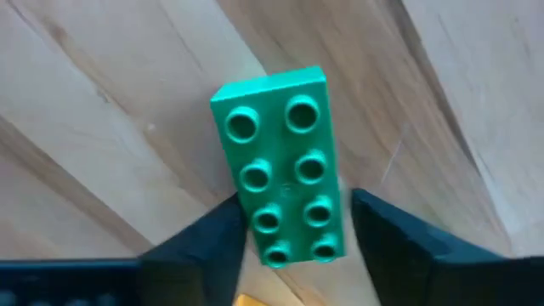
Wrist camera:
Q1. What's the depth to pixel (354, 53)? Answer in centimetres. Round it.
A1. 8 cm

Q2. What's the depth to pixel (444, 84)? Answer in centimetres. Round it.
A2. 8 cm

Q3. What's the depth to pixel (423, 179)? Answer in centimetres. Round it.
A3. 10 cm

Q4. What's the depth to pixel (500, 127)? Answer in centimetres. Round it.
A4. 9 cm

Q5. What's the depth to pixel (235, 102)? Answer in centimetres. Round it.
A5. 7 cm

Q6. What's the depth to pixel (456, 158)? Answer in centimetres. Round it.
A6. 10 cm

